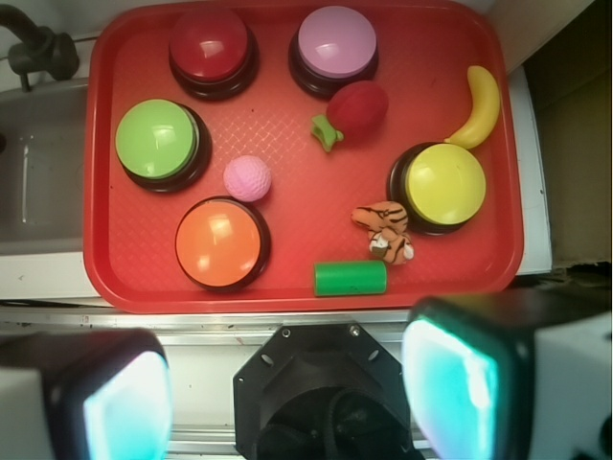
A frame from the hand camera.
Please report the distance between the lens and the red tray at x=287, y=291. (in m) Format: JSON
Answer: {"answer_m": 0.286}
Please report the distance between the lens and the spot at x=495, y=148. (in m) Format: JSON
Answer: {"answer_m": 0.290}
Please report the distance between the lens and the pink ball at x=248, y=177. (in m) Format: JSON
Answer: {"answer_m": 0.262}
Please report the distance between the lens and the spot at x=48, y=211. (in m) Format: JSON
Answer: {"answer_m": 0.307}
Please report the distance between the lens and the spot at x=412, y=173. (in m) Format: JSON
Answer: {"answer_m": 0.265}
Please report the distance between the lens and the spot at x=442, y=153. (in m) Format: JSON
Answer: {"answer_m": 0.265}
